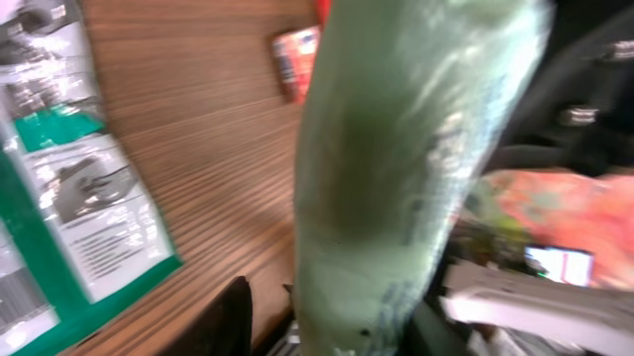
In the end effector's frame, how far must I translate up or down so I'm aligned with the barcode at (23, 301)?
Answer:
Down 7.5 centimetres.
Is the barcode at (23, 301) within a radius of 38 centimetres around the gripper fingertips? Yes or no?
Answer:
Yes.
